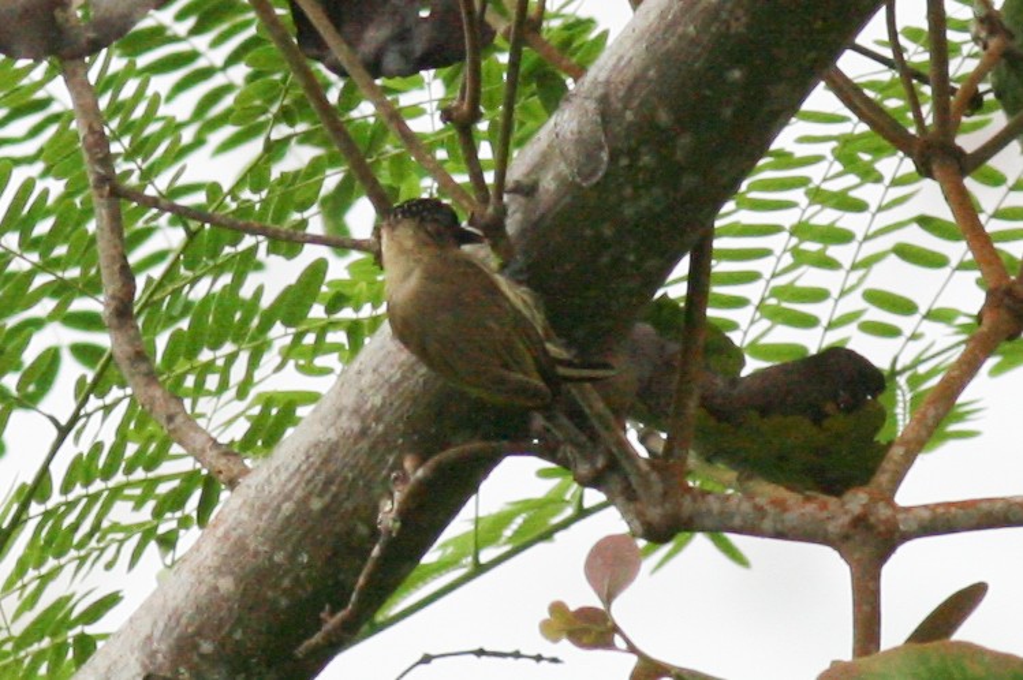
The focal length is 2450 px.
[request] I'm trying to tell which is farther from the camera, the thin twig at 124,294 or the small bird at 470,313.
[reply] The thin twig.
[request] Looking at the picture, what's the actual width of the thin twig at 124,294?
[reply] Close to 0.4 in.
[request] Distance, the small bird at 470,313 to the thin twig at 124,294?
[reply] It's about 9.2 in.
